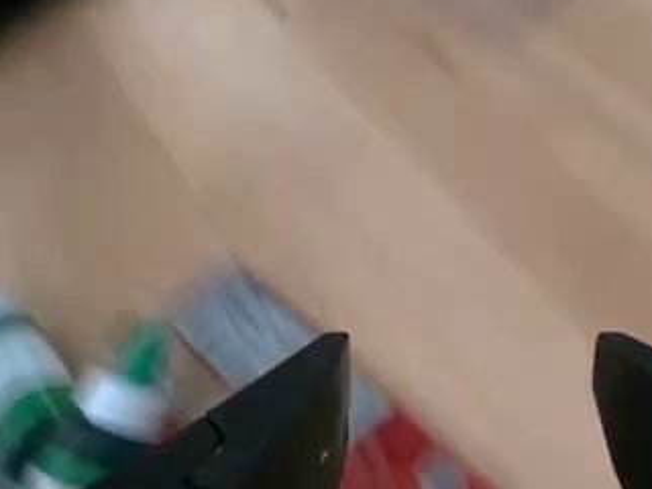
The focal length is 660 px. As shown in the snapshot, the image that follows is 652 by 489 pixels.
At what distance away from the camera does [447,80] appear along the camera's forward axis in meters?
0.316

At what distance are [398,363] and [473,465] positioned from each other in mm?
48

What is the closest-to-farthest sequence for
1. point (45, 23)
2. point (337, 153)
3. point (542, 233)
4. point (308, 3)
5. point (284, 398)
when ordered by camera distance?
1. point (284, 398)
2. point (542, 233)
3. point (337, 153)
4. point (308, 3)
5. point (45, 23)

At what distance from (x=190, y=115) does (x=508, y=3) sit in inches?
6.89

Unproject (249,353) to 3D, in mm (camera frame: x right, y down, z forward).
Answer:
(-30, 45, 278)

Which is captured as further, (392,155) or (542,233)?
(392,155)

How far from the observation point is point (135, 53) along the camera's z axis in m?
0.404

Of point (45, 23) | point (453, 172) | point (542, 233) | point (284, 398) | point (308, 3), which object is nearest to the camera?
point (284, 398)

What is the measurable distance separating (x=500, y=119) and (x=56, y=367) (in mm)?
212

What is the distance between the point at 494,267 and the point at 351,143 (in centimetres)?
9.7

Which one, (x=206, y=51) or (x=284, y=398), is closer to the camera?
(x=284, y=398)

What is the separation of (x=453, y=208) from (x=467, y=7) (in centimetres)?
12.2

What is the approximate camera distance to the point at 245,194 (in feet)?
1.058

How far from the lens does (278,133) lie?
33.6cm

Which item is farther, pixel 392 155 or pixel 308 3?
pixel 308 3

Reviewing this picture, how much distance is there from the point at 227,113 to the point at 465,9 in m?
0.134

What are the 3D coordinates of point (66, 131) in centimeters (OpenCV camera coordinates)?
(-14.1, -6.3, 38.9)

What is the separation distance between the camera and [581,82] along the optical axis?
28.9 centimetres

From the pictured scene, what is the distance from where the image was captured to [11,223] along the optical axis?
0.366 m

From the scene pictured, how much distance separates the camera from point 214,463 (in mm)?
66

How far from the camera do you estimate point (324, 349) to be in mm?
99

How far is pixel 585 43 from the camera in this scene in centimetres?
29.9

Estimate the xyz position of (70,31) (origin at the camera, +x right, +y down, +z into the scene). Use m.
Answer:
(-0.156, -0.132, 0.436)
